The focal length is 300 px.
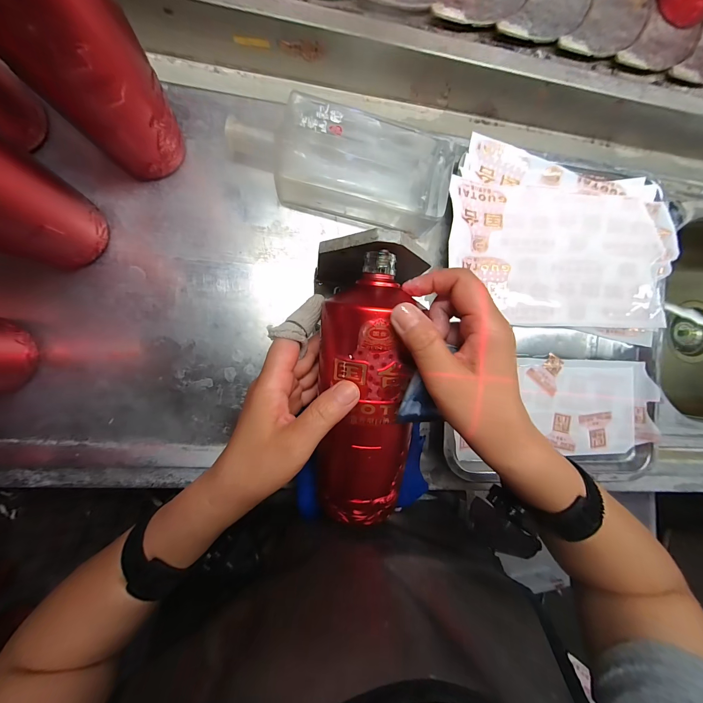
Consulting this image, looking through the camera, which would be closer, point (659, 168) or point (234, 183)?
point (234, 183)

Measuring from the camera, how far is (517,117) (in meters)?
0.39

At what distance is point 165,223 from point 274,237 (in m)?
0.11

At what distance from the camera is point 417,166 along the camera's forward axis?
310 mm

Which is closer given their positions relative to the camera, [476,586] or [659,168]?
[476,586]

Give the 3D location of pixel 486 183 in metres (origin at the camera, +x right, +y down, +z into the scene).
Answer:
(0.159, -0.198, 0.356)

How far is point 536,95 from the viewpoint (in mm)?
354

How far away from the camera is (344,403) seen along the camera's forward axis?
0.20 metres

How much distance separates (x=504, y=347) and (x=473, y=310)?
3.0 centimetres

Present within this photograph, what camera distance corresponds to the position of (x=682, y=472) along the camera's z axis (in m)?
0.41

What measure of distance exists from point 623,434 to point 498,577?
0.935 feet

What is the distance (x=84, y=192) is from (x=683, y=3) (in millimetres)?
701

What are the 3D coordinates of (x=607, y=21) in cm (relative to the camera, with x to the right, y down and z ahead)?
(30.5, -39.4, 36.2)

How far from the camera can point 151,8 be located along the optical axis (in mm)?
298

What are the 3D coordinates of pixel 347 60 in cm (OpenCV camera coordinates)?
(-0.5, -32.3, 33.6)

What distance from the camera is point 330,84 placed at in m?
0.36

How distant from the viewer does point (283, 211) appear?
0.34m

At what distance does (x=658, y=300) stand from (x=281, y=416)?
481mm

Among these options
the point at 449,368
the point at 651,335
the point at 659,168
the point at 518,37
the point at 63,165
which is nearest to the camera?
the point at 449,368

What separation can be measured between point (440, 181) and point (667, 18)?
14.77 inches

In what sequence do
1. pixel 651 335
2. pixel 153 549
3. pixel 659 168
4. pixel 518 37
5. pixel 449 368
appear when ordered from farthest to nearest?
pixel 659 168, pixel 651 335, pixel 518 37, pixel 153 549, pixel 449 368

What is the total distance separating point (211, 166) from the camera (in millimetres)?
328
